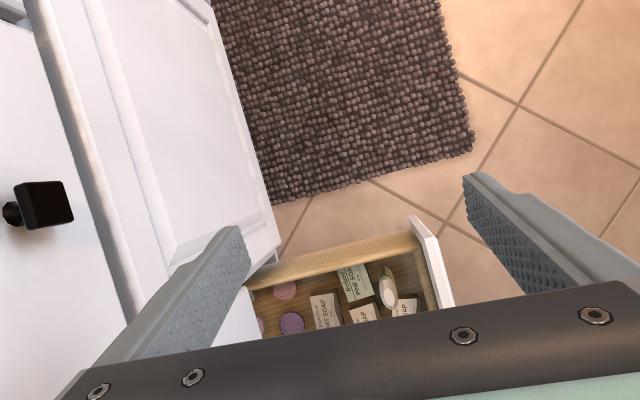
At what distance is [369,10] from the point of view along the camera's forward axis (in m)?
0.85

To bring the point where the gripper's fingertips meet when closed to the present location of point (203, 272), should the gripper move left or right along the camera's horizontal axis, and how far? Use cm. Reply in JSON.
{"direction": "left", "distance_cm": 6.0}

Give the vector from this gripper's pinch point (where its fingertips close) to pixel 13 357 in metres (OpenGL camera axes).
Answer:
(-0.197, -0.082, -0.037)

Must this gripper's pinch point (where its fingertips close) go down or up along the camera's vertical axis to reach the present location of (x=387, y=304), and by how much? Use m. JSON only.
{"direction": "down", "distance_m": 0.179}

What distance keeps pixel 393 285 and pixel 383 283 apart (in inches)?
0.76

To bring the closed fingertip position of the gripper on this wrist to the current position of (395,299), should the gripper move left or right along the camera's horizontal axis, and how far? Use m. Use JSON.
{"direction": "right", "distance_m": 0.122}

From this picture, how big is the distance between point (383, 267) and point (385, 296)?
10.2 centimetres

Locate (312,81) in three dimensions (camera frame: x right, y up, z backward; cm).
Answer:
(-1.8, 28.2, -88.5)

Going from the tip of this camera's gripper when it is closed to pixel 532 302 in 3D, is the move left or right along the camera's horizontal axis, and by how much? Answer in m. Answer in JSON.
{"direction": "right", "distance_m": 0.023}

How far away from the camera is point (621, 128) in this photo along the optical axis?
2.667 ft

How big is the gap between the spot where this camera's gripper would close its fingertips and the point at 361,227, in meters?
0.73

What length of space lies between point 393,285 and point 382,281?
21 millimetres

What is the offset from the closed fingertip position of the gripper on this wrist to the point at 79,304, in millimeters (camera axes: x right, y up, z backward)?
(-193, -66, -91)

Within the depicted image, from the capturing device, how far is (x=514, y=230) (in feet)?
0.39

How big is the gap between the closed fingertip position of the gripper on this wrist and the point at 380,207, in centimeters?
72.4

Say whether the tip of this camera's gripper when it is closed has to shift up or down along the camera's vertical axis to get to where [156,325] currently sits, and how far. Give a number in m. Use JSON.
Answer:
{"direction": "down", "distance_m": 0.028}

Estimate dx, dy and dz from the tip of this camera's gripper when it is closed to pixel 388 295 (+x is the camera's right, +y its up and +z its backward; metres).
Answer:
(0.109, -0.162, -0.490)

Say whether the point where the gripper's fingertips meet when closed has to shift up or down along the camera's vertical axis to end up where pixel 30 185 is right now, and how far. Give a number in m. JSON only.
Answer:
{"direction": "up", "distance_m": 0.020}

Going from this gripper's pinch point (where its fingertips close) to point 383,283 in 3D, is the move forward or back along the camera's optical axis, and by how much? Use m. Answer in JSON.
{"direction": "forward", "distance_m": 0.497}

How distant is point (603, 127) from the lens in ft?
2.68
